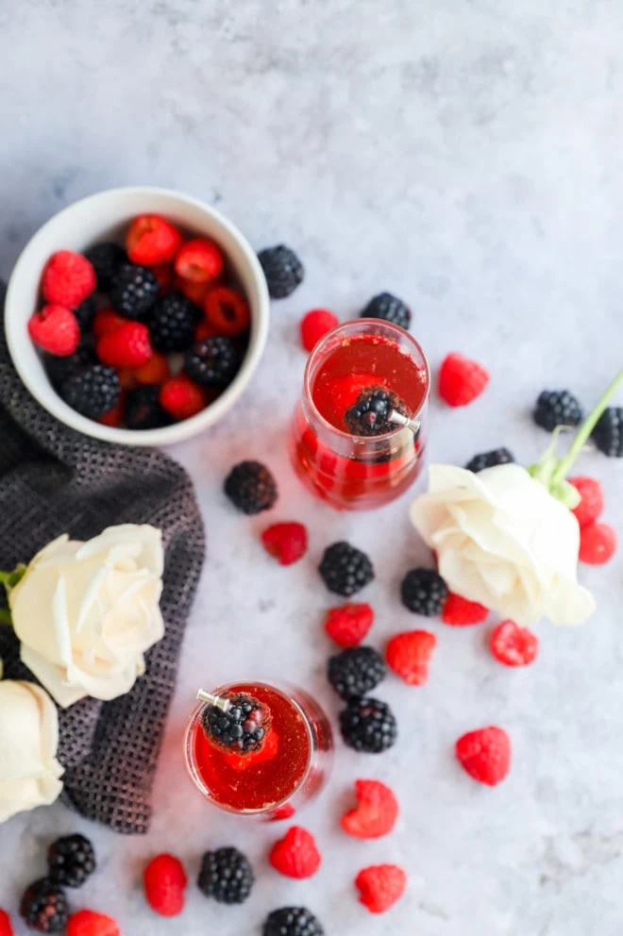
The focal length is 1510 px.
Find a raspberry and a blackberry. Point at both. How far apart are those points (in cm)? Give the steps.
Raspberry: pixel (165, 885), depth: about 56.4 cm
Blackberry: pixel (345, 569), depth: about 57.4 cm
Gap in the image plane: about 13.5 cm
Depth gap = 57.4 - 56.4 = 1.0 cm
Distance = sqrt(gap in the image plane^2 + depth gap^2) = sqrt(13.5^2 + 1.0^2) = 13.5 cm
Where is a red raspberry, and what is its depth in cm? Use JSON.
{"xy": [371, 810], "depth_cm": 56.9}
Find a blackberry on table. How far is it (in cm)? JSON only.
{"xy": [368, 726], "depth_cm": 56.8}
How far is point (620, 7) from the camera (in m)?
0.60
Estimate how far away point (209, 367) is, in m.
0.56
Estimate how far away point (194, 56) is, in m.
0.59
